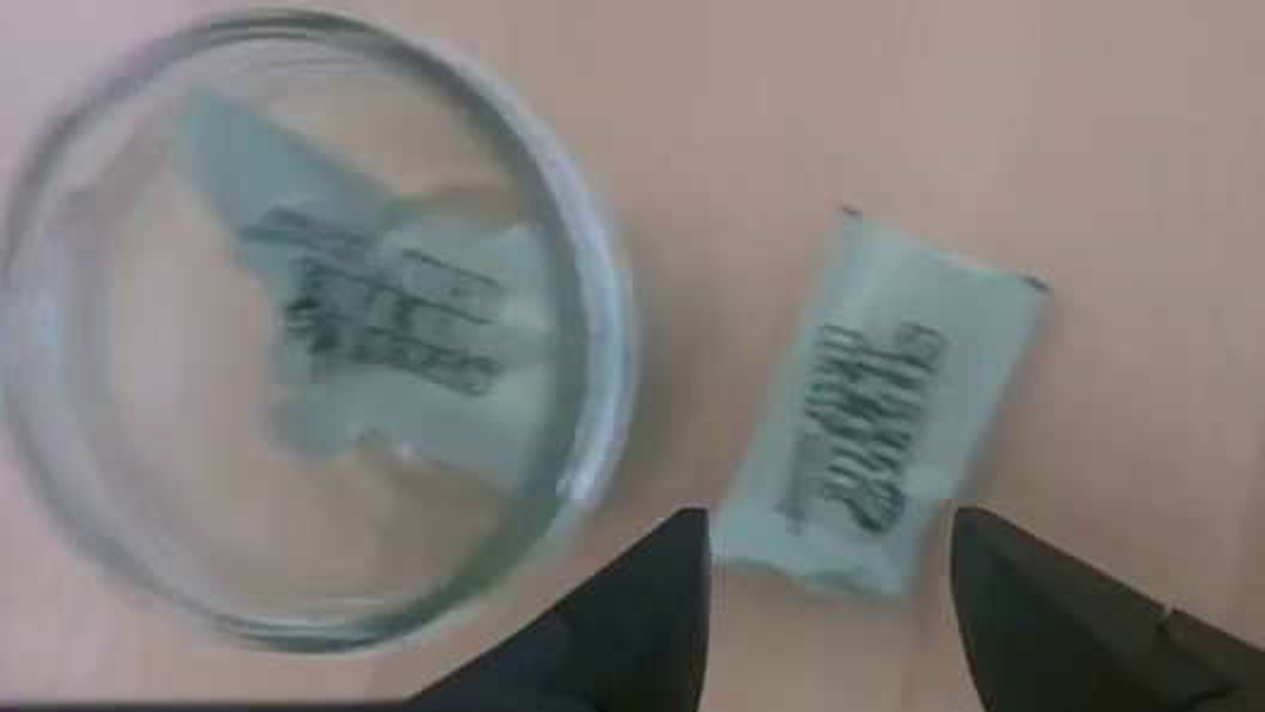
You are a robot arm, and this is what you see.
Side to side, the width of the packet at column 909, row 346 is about 3 cm.
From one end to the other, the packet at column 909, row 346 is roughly 6 cm.
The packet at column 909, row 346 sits 12 cm from the camera.
